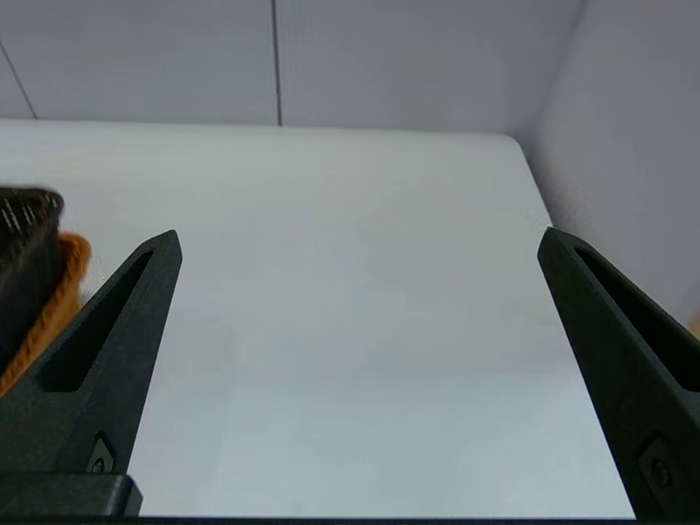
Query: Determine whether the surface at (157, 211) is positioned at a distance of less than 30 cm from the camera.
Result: no
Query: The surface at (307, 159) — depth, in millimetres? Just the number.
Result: 728
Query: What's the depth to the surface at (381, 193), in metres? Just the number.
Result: 0.701
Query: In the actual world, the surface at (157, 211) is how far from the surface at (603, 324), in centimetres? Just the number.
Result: 59.8
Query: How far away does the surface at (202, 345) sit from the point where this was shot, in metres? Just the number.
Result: 0.486
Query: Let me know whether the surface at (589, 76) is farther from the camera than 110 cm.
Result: no
